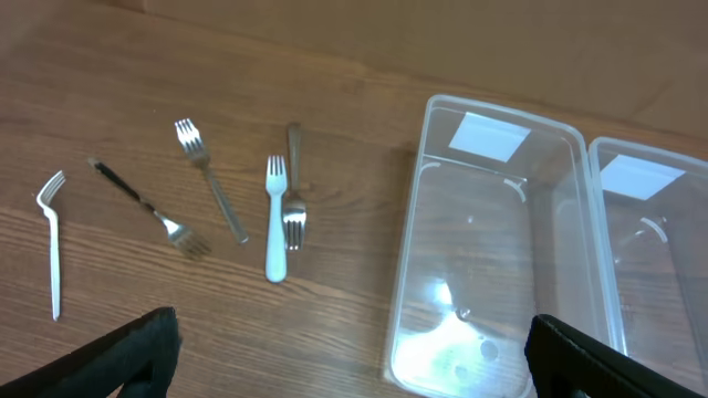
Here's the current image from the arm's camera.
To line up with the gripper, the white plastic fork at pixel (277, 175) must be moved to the right in this image.
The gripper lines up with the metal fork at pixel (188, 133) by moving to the left.
